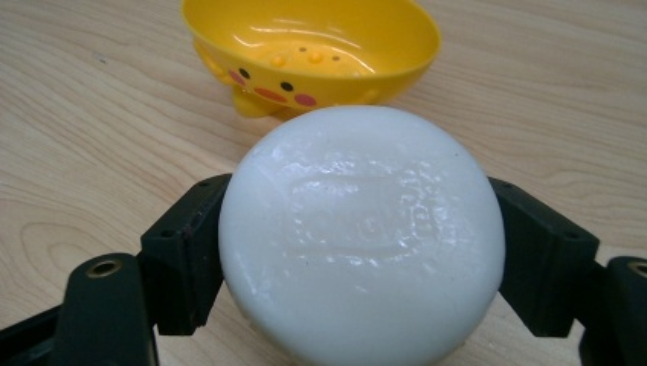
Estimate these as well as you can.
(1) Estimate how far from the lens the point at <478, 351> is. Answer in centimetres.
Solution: 13.0 centimeters
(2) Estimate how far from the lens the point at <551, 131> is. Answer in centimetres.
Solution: 18.1 centimeters
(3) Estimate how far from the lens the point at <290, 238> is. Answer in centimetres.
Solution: 6.8 centimeters
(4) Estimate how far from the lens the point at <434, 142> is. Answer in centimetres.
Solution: 7.8 centimeters
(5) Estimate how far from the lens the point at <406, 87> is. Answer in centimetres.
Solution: 14.4 centimeters
